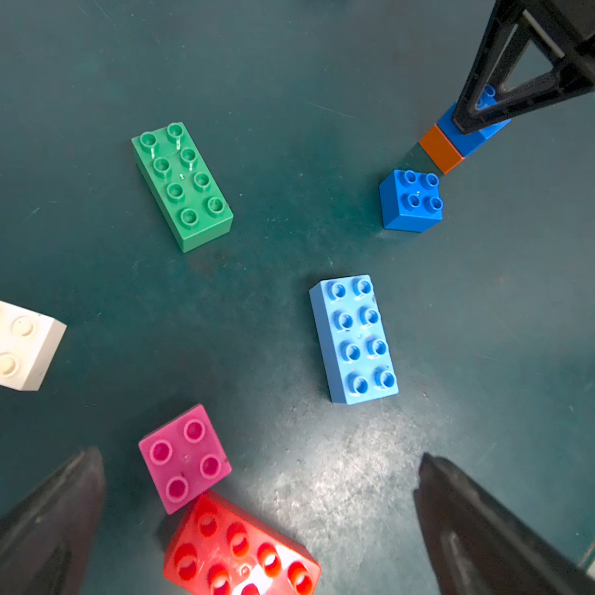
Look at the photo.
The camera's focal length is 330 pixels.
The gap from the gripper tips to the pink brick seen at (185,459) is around 6.5 cm.
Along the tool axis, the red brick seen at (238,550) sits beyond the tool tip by 1.7 cm.
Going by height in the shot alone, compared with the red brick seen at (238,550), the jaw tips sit higher.
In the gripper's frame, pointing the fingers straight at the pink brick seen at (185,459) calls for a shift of 3.4 cm left and 4.1 cm down.
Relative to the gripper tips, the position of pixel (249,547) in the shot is lower.
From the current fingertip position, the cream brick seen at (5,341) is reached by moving 11.2 cm left, 0.4 cm up and 5.8 cm forward.
